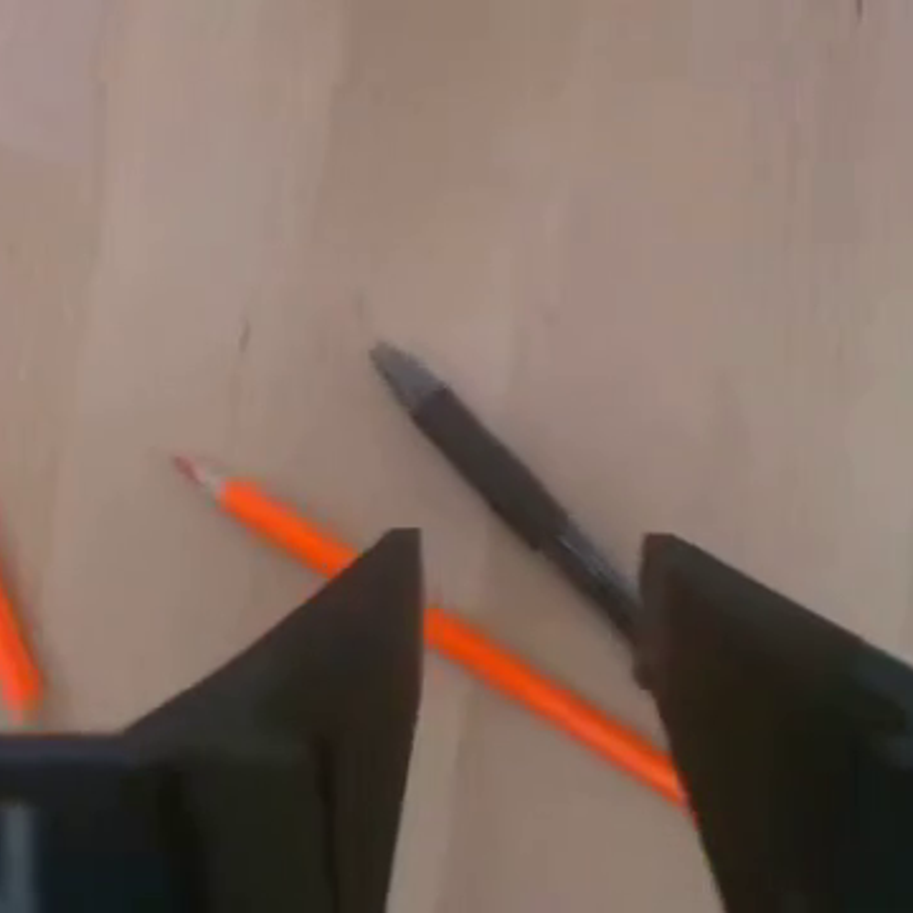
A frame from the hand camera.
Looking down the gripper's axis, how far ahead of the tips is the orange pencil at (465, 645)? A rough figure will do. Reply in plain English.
Depth-wise, along the approach, the orange pencil at (465, 645) lies in front of the fingers by 0.06m.
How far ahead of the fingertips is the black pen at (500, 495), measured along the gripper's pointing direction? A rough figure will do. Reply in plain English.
Along the gripper's pointing direction, the black pen at (500, 495) lies ahead of the fingertips by 0.07m.
